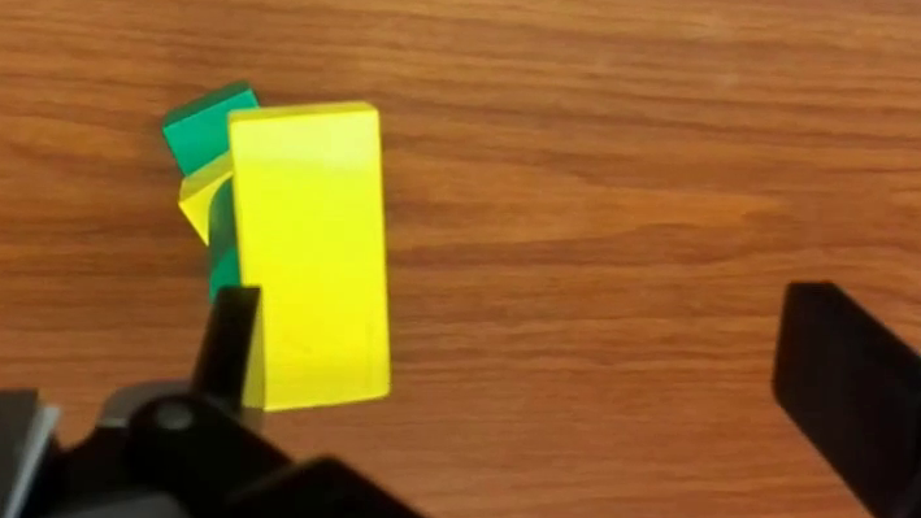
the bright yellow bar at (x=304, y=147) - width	26 millimeters
